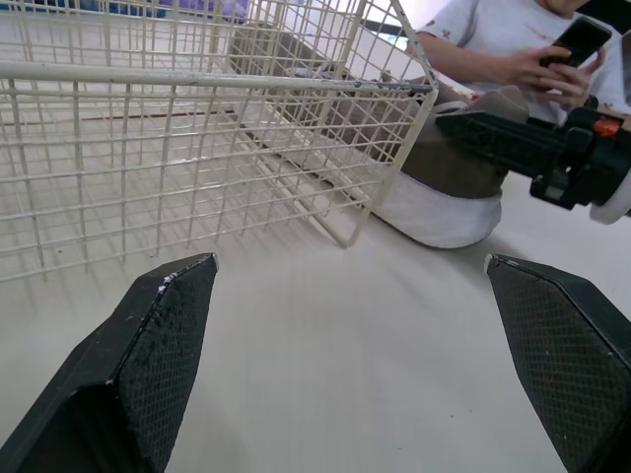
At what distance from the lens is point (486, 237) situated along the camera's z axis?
287 millimetres

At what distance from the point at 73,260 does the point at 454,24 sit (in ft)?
3.463

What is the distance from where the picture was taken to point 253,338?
0.551 feet

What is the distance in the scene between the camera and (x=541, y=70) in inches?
32.17

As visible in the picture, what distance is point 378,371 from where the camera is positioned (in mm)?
174

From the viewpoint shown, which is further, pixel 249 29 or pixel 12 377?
pixel 249 29

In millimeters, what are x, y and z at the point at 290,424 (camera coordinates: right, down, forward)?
(-10, 70, 144)

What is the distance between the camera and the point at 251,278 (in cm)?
19.4

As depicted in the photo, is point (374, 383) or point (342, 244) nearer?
point (374, 383)

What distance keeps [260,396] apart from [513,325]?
99 millimetres

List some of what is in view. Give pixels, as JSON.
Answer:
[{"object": "basket", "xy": [197, 128]}]

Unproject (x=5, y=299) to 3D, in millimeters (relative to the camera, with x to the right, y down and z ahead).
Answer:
(-121, 24, 148)

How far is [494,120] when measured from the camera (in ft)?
0.756

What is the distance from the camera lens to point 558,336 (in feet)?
0.236

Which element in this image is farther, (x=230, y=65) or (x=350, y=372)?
(x=230, y=65)

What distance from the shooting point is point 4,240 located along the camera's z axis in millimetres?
166

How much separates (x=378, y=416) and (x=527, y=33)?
3.495 feet

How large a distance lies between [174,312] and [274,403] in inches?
3.56
